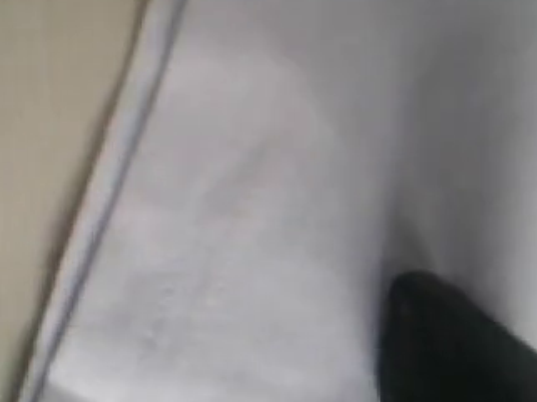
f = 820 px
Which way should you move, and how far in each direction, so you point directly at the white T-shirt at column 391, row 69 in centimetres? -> Right 3.5 centimeters, up 3.3 centimeters
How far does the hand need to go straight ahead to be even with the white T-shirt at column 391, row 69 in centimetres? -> 1.9 centimeters
